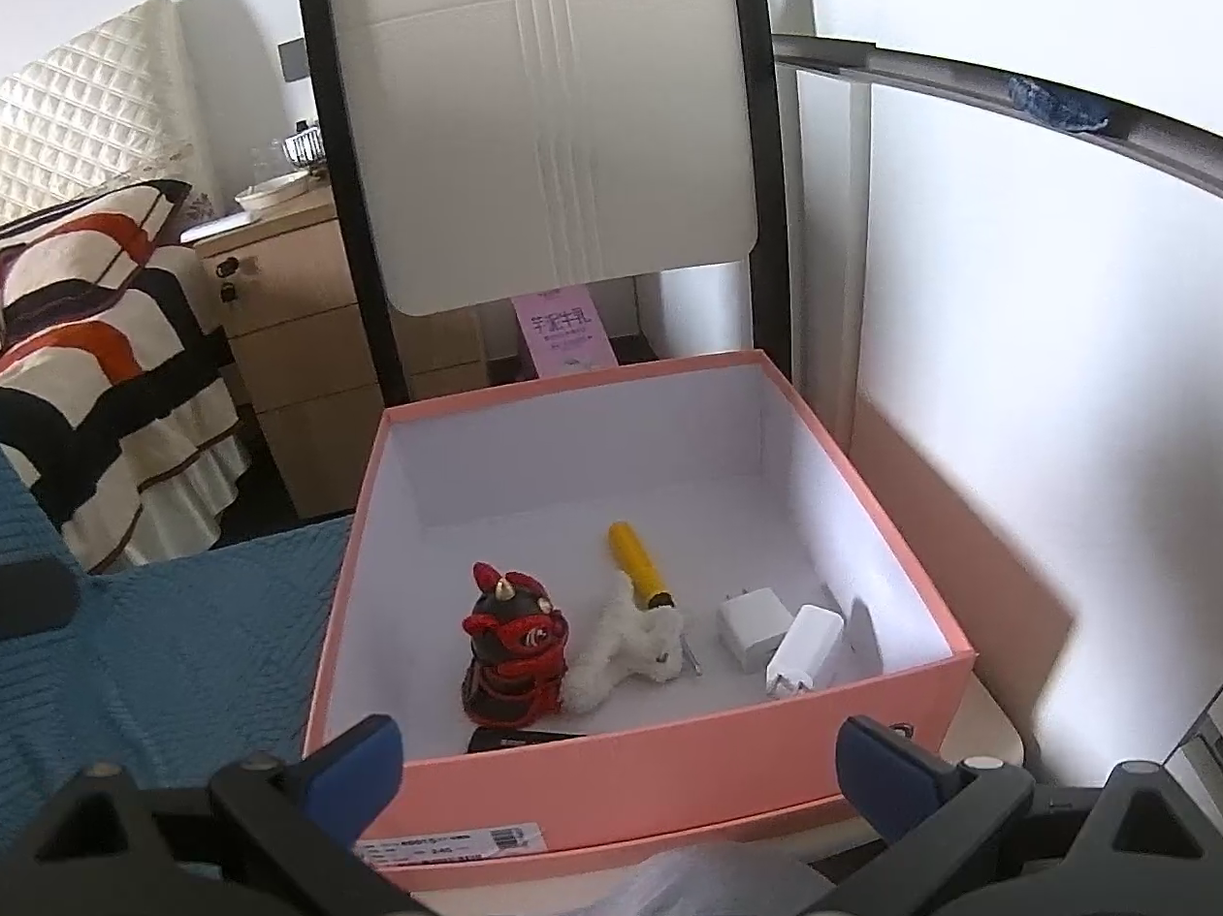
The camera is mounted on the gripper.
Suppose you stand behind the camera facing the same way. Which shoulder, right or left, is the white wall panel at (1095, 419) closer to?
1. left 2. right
2
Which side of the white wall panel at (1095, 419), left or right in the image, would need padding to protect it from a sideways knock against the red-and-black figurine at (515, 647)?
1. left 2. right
1
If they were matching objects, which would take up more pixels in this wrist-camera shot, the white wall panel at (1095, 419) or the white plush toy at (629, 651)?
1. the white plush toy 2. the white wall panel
2
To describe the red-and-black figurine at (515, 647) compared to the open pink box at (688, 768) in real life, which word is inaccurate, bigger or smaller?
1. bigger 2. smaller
1
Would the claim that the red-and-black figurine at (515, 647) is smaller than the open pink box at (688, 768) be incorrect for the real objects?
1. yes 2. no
2
